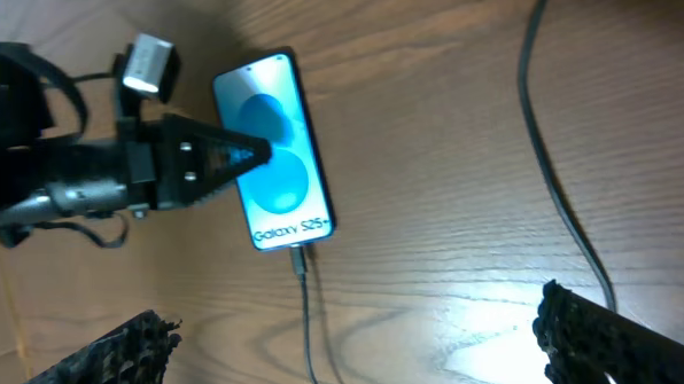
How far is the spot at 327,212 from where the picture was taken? Roughly 30.5 centimetres
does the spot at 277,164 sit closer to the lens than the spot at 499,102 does Nope
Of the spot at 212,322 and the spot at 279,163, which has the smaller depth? The spot at 279,163
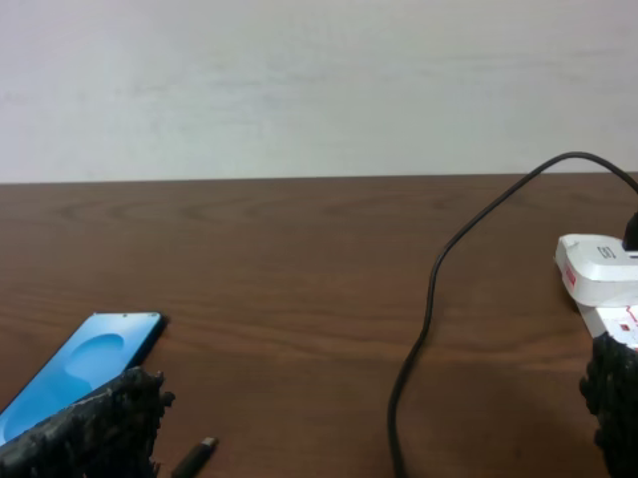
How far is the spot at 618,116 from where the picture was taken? Roughly 49.2 centimetres
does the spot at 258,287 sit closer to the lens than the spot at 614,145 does Yep
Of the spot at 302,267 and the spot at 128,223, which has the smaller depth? The spot at 302,267
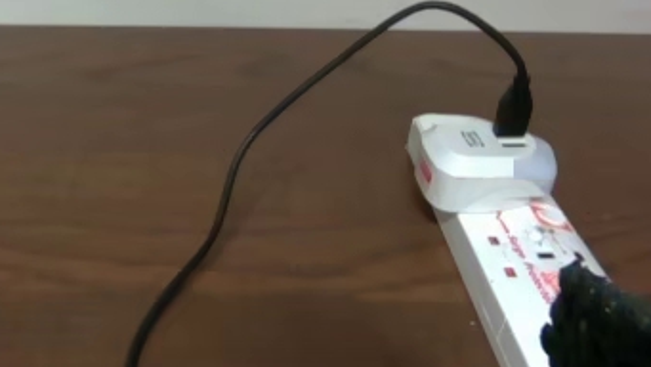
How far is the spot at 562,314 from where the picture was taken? Roughly 9.9 centimetres
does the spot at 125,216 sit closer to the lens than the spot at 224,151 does Yep
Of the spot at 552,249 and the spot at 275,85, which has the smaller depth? The spot at 552,249
